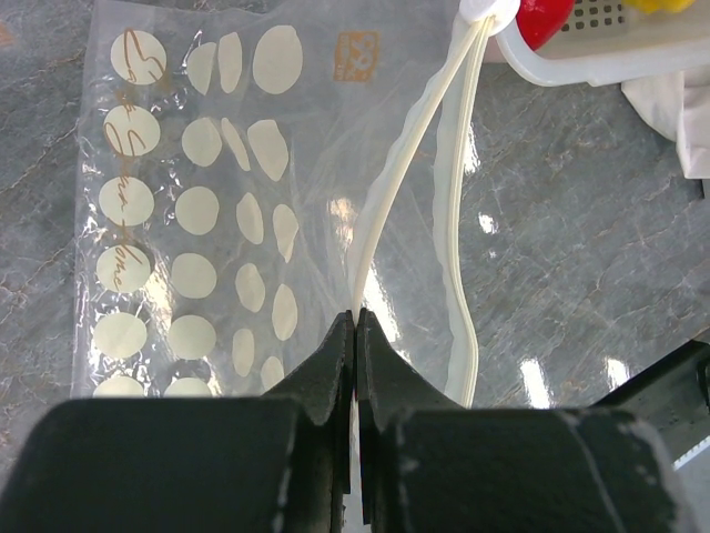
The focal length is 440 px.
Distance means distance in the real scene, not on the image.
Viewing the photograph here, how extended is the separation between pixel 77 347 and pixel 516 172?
0.346 meters

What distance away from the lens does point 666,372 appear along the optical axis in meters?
0.473

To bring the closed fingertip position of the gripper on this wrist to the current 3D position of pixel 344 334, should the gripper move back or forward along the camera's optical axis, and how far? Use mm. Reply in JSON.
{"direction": "back", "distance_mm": 26}

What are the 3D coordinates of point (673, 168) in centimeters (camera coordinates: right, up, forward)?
(31.1, 10.0, 42.8)

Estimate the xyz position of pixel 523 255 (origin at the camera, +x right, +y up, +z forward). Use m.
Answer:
(0.141, 0.011, 0.378)

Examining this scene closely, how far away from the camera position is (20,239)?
0.250 m

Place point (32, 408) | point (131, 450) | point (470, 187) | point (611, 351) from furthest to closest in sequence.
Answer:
1. point (611, 351)
2. point (470, 187)
3. point (32, 408)
4. point (131, 450)

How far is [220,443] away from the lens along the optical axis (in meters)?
0.032

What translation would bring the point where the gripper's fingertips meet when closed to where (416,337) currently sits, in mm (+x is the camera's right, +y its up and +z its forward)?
(46, -37, 204)

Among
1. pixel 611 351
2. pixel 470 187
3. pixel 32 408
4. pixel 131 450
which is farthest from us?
pixel 611 351

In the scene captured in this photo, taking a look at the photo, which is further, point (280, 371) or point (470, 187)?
point (470, 187)

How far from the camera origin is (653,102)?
0.371 m

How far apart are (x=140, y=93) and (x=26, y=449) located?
277 mm

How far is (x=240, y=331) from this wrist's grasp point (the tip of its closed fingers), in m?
0.171

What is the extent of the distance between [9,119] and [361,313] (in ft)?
0.789

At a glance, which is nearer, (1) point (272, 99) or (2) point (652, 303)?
(1) point (272, 99)

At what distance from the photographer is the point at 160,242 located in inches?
10.78

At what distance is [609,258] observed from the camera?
41.6 cm

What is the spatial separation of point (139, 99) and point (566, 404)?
442mm

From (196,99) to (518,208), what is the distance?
0.861ft

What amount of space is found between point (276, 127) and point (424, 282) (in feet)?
0.528

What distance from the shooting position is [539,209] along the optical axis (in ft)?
1.237

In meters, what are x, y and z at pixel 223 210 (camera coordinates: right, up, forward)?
(-0.090, 0.038, 0.282)

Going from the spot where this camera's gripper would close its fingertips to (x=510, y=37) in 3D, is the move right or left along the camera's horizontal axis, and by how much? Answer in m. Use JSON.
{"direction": "right", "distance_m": 0.079}

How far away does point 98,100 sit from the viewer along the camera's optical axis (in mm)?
253

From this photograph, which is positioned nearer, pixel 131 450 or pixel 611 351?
pixel 131 450

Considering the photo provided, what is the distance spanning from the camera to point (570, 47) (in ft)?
1.090
